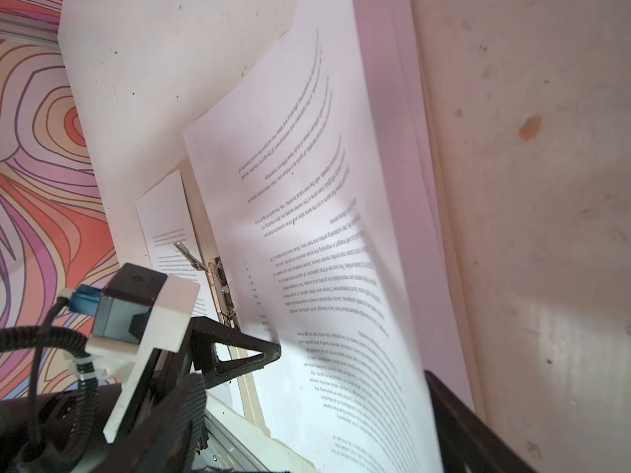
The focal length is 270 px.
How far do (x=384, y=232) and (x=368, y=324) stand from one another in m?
0.060

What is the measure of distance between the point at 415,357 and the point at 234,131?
0.205m

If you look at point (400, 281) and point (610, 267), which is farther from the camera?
point (400, 281)

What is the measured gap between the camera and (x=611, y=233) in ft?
0.318

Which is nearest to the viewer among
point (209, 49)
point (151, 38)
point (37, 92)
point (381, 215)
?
point (381, 215)

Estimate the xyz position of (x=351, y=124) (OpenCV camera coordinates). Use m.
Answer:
(0.020, -0.059, 0.149)

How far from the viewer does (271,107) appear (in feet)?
0.615

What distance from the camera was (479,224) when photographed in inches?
4.82

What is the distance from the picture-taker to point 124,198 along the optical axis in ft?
1.608

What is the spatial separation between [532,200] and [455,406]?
0.082m

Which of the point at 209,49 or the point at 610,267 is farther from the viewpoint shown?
the point at 209,49

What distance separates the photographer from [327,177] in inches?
6.59

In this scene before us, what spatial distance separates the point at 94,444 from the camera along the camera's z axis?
17.0 cm

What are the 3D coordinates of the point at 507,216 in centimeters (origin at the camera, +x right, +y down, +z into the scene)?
(8.2, -0.8, 11.5)

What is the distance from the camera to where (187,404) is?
8.1 centimetres

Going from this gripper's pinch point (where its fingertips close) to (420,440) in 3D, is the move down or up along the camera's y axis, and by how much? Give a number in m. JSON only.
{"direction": "down", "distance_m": 0.070}

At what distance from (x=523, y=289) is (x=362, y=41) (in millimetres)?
134

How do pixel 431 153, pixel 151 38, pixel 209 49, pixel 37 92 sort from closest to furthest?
1. pixel 431 153
2. pixel 209 49
3. pixel 151 38
4. pixel 37 92

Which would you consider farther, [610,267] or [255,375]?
[255,375]

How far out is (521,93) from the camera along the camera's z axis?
0.340 feet

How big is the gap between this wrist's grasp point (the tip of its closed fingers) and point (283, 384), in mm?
187

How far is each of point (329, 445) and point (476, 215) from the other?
218 millimetres

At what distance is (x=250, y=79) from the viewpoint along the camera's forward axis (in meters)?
0.195

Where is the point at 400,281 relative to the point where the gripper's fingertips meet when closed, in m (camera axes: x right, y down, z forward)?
(0.052, -0.026, 0.059)

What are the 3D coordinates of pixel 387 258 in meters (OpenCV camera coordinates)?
(0.041, 0.012, 0.155)

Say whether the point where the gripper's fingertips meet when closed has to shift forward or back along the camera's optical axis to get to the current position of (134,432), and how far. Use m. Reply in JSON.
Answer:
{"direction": "back", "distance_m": 0.028}

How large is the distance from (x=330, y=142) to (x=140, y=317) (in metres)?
0.143
